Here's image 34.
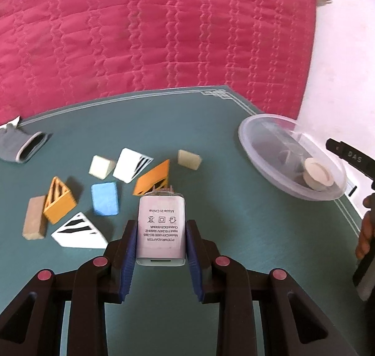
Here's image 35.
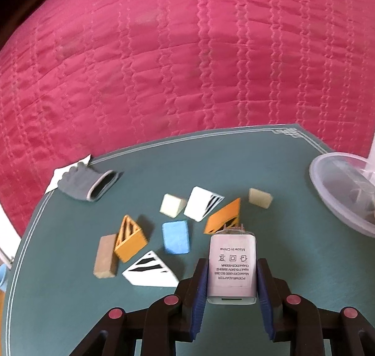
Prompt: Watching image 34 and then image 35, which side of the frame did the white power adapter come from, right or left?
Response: left

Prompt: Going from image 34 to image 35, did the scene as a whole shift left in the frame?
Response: no

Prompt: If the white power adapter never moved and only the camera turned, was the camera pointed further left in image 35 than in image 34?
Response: yes

